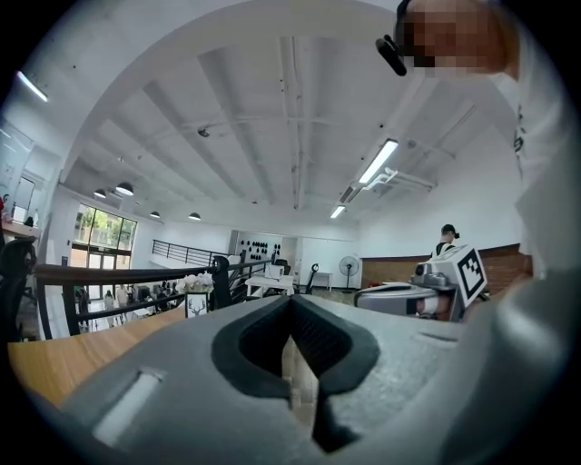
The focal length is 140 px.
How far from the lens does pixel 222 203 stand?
6046 millimetres

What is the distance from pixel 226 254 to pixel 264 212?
99.31 inches

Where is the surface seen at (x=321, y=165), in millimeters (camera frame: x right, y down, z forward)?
(817, -1656, 3277)

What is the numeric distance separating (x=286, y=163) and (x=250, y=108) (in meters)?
1.73

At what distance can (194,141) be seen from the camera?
9.191ft

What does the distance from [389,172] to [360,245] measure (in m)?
4.22

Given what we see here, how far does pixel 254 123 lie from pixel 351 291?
627.1 centimetres

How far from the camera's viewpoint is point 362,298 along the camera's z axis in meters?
0.15

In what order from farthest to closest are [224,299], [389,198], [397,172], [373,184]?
[389,198] → [373,184] → [397,172] → [224,299]

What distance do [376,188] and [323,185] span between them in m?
1.74

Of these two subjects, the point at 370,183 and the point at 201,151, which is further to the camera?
the point at 201,151

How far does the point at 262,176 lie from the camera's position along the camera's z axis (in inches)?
171.25

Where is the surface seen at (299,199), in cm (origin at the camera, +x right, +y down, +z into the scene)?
(34.3, -115.1, 500.5)

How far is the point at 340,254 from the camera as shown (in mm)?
5740

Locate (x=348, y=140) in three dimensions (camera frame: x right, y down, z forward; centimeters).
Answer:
(114.9, -177.8, 230.6)

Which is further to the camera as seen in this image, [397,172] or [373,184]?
[373,184]

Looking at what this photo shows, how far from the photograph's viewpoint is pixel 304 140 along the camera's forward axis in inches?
93.50

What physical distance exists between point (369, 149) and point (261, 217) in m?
4.78

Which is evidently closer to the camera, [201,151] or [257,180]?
[201,151]

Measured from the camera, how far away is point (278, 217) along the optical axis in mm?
6017

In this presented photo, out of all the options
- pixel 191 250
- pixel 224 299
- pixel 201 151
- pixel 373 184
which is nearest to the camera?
pixel 224 299

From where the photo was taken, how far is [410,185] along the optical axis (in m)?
2.23

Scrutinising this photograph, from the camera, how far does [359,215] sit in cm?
592.1
